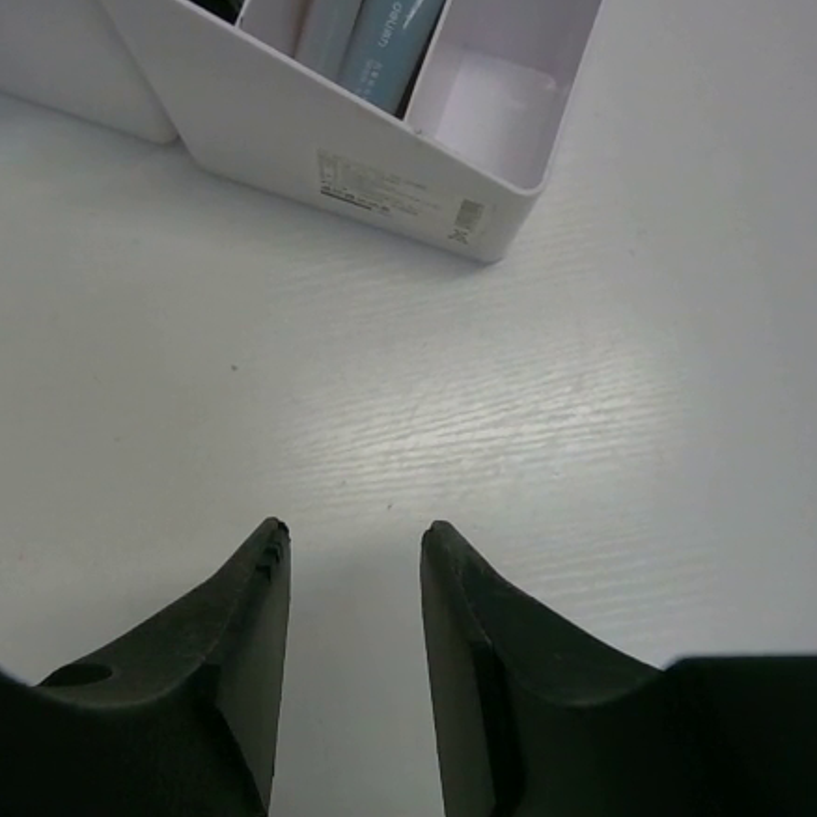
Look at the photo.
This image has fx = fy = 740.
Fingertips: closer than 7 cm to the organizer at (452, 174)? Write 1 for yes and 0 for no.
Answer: 0
